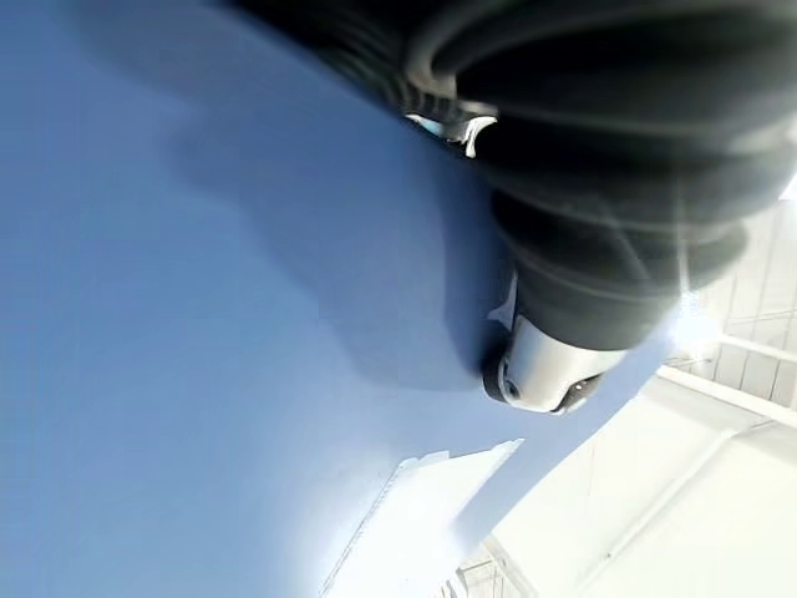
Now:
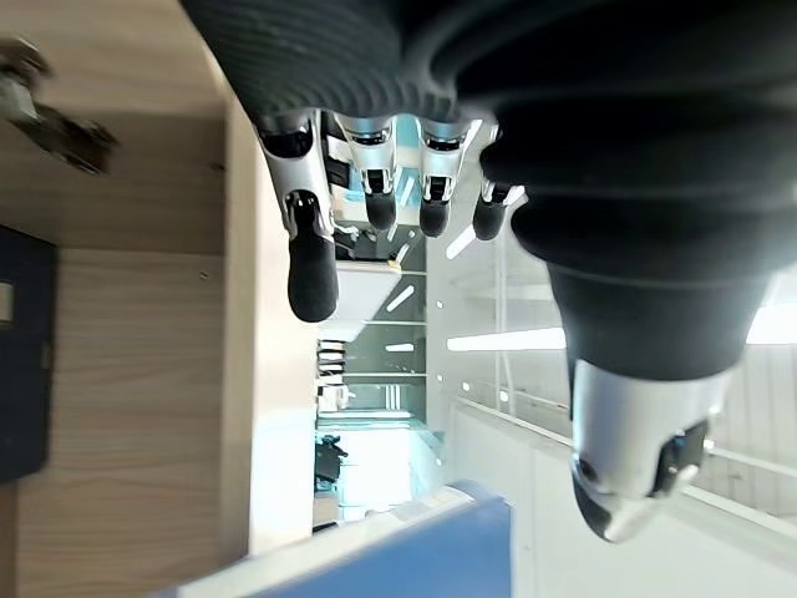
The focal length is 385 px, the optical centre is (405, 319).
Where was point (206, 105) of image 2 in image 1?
out of view
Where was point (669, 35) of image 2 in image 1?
on the gripper
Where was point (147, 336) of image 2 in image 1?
out of view
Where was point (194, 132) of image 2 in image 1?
out of view
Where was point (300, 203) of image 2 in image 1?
moved
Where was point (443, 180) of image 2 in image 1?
moved
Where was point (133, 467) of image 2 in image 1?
out of view
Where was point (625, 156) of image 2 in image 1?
on the gripper
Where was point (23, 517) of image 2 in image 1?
out of view
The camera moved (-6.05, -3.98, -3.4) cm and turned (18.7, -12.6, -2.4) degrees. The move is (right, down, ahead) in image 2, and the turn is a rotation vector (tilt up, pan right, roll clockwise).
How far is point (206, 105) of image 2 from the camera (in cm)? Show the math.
In image 1: out of view, so can't triangulate
Estimated depth ≈ 24.3 cm
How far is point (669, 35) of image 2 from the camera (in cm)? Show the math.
In image 1: it moves with the camera, so can't triangulate
Estimated depth ≈ 3.9 cm
